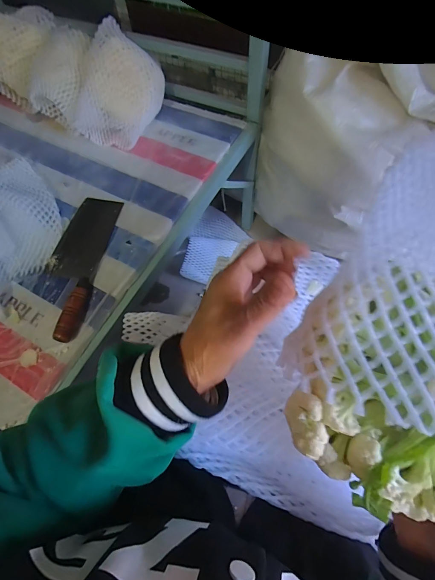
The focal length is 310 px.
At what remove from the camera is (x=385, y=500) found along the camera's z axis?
0.651 ft

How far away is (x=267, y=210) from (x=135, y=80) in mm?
467

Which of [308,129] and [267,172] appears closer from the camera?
[308,129]

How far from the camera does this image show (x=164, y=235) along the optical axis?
573 millimetres

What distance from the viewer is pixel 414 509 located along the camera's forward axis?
210 millimetres

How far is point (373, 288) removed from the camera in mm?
210

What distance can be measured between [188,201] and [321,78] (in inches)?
12.77

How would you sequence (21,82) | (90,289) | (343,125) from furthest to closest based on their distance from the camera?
(21,82), (343,125), (90,289)

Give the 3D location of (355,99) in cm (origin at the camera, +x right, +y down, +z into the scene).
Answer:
(25.0, -34.5, 56.8)

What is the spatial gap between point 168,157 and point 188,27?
2.850 feet

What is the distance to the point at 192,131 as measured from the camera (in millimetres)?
720

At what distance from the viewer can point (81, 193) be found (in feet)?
2.035

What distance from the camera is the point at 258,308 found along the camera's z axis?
0.204 metres

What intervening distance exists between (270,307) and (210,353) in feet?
0.178

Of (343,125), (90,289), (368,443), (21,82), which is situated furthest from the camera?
(21,82)

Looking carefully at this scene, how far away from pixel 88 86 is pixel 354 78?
51.3cm

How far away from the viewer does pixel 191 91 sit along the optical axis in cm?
77.7

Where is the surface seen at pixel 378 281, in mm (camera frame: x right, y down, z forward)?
(109, -6, 211)

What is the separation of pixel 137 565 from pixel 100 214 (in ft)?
1.760

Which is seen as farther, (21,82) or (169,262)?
(21,82)

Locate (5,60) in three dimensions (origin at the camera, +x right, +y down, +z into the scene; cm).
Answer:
(-48.3, -52.2, 71.4)

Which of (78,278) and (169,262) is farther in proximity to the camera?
(169,262)

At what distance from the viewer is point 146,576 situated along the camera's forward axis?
187 millimetres
